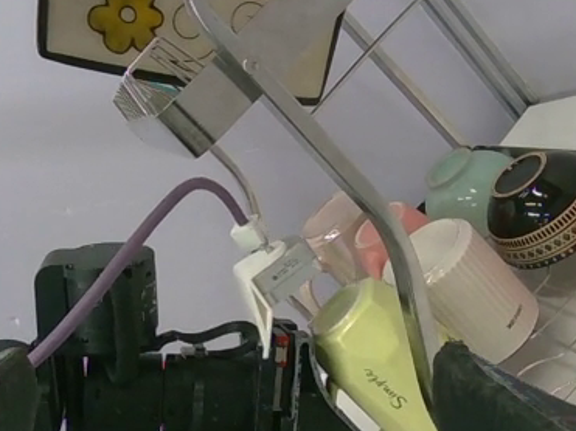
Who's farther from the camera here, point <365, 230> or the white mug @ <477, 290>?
point <365, 230>
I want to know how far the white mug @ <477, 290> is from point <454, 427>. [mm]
380
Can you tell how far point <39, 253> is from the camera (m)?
0.732
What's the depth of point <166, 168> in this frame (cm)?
79.1
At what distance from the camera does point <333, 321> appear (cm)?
42.7
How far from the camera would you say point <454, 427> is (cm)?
13.3
